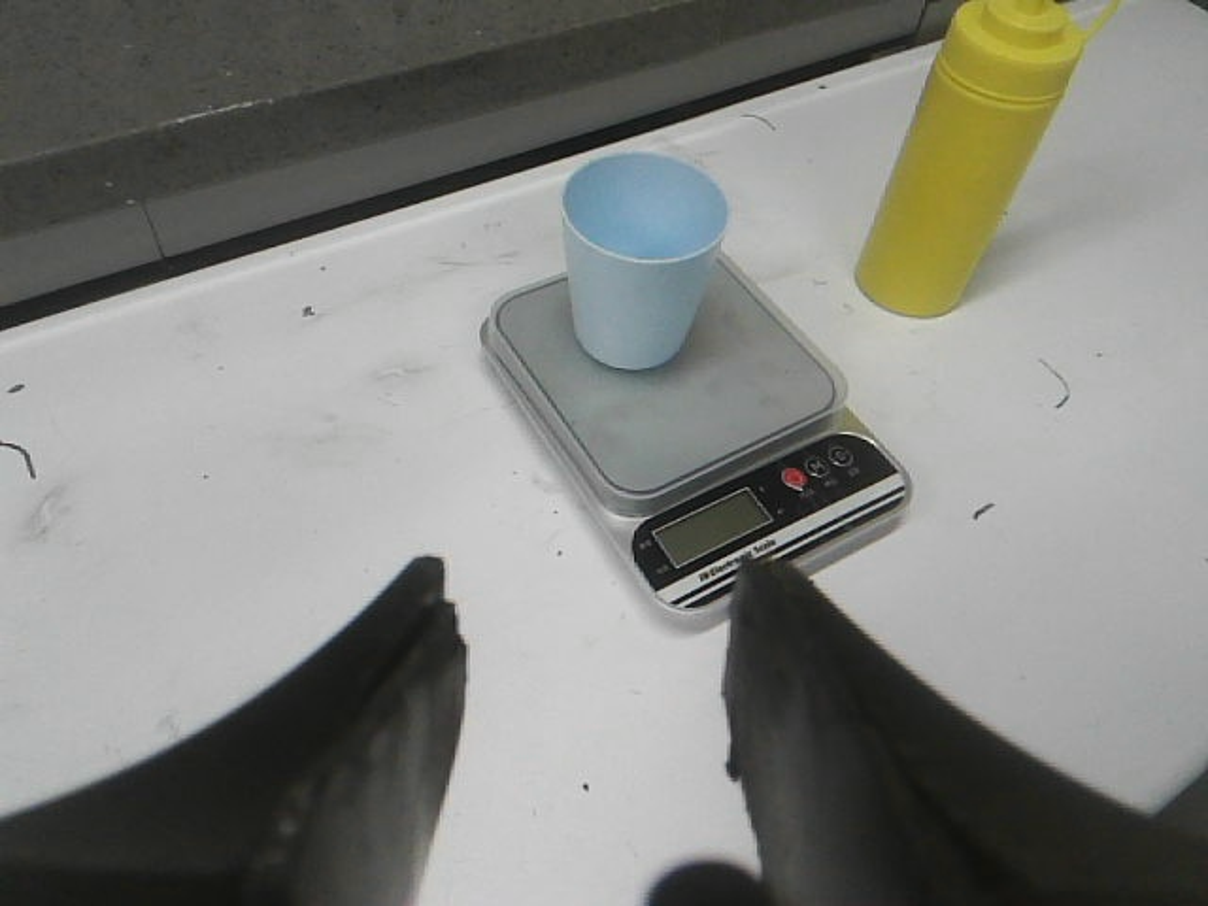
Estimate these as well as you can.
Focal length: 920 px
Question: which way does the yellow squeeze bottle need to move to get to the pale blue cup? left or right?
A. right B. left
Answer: B

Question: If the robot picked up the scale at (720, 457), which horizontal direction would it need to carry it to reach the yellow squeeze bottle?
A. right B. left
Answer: A

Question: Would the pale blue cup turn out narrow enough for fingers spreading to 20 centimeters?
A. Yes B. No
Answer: A

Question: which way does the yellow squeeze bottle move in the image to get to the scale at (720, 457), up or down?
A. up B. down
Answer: B

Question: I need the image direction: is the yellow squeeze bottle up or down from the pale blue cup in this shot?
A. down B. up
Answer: B

